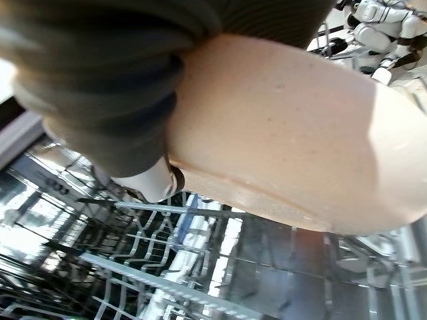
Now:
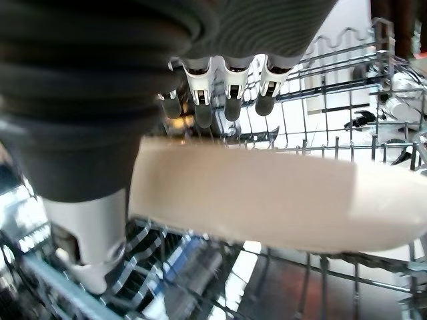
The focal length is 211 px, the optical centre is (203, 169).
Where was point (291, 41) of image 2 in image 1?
on the gripper
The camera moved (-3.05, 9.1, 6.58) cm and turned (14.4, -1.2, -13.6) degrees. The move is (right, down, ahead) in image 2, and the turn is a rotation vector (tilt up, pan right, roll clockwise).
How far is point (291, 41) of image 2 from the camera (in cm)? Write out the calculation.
Match in image 1: it moves with the camera, so can't triangulate
Depth by eye ≈ 7.3 cm
